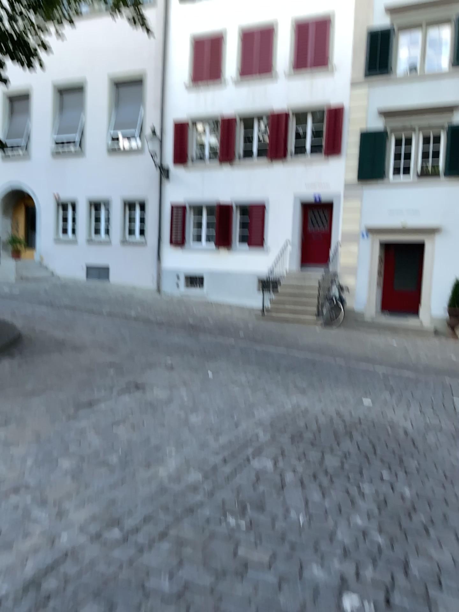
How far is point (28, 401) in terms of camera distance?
4402 millimetres

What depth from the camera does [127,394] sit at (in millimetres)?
4965

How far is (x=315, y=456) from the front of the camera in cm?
392

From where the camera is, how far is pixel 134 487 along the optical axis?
119 inches

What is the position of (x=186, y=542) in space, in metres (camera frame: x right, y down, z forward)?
(-0.20, 1.18, 2.46)

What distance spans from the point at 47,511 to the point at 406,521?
201cm

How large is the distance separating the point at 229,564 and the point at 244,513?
524 mm

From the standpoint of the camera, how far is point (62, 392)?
4.77 m

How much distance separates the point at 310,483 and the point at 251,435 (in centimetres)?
95

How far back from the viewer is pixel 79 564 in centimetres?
220

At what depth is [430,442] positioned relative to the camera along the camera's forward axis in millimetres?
4562

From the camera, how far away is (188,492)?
304 centimetres

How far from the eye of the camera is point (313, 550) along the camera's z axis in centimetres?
254

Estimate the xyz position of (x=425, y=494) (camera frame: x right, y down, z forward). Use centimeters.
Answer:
(130, 130, 338)

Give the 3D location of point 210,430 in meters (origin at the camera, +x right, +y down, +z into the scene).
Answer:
(-0.15, 1.10, 4.28)

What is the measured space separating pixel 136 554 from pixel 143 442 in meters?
1.51
